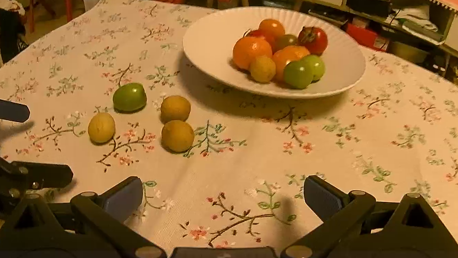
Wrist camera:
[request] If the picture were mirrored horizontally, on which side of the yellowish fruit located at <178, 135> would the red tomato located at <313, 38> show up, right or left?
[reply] left
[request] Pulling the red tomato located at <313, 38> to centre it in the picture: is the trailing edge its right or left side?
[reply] right
